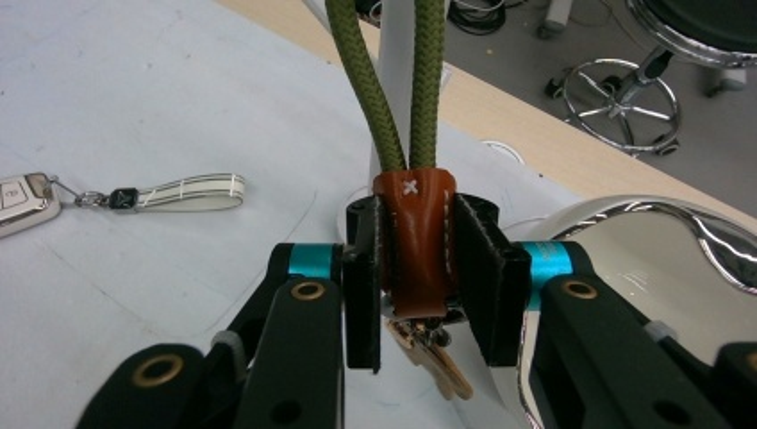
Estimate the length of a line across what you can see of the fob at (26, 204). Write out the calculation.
Actual span ≈ 3.5 cm
Edges: (21, 175), (31, 226)
Span in the image = √((31 − 21)² + (226 − 175)²) = 52 px
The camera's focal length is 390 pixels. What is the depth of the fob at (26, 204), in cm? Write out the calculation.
Distance = focal length × actual span / span in the image = 390 × 3.5 / 52 = 26.2 cm
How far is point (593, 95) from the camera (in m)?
1.149
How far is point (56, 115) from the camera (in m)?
0.294
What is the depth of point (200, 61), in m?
0.327
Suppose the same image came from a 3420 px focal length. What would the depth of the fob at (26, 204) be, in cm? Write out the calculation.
Distance = focal length × actual span / span in the image = 3420 × 3.5 / 52 = 230.2 cm
